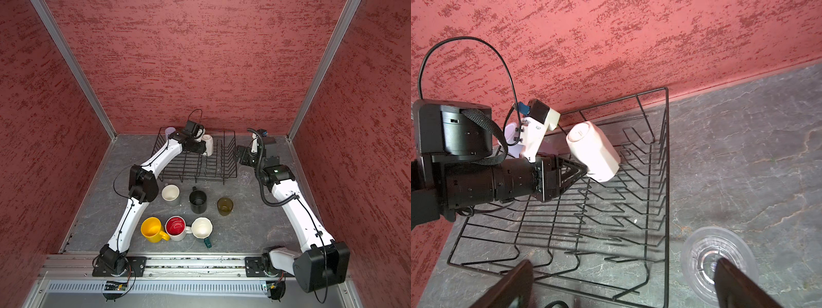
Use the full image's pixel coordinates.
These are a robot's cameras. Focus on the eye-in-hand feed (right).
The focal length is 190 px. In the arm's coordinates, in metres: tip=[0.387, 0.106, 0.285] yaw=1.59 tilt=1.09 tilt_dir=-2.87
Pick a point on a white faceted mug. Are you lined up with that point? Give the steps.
White faceted mug: at (592, 152)
Going straight down, the gripper lands at: (690, 283)
Offset right in the picture ≈ -0.123 m
Offset up in the picture ≈ 0.198 m
Picture right, in the arm's axes = (cos(yaw), sin(yaw)) = (cos(1.59), sin(1.59)) = (-0.019, 1.000)
Picture up, in the arm's axes = (-sin(yaw), cos(yaw)) = (-1.000, -0.019)
Move = offset right × picture right + offset up × picture up = -0.123 × (-0.019, 1.000) + 0.198 × (-1.000, -0.019) = (-0.196, -0.127) m
Goal = tip + move = (0.387, 0.106) + (-0.196, -0.127) = (0.191, -0.021) m
Distance to move = √((-0.196)² + (-0.127)²) = 0.234 m
Lined up (within 0.02 m)? 0.234 ≥ 0.02, so no
